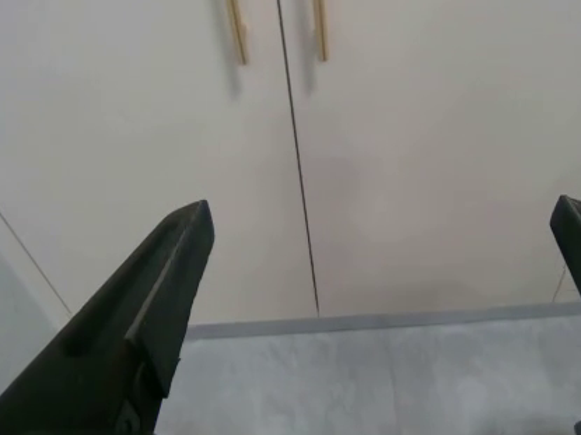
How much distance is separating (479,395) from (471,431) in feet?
0.216

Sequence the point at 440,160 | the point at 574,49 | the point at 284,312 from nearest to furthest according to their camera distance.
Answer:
the point at 574,49 → the point at 440,160 → the point at 284,312

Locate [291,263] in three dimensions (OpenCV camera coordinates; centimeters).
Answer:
(0.3, 7.2, 71.6)

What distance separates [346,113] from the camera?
1.765ft

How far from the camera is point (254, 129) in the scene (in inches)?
22.15

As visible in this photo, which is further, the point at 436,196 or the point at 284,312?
the point at 284,312

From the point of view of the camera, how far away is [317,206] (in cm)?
63.5

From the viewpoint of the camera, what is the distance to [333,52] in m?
0.491

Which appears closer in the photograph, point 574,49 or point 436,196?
point 574,49

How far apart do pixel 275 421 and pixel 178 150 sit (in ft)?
1.506

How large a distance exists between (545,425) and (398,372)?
252 mm

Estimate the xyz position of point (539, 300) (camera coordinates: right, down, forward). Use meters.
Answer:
(0.442, 0.147, 0.760)

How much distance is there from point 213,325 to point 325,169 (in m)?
0.407

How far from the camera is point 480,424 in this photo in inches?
27.34

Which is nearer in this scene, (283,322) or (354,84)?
(354,84)

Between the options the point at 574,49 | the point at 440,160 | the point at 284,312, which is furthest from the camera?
the point at 284,312

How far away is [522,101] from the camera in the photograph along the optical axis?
513mm

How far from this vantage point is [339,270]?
28.40 inches

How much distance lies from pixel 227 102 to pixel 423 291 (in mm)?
443

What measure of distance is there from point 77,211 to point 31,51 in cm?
22.5

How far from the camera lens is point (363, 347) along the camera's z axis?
32.25 inches

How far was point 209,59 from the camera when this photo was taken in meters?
0.510

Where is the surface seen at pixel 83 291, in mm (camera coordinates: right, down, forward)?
(-333, 121, 784)
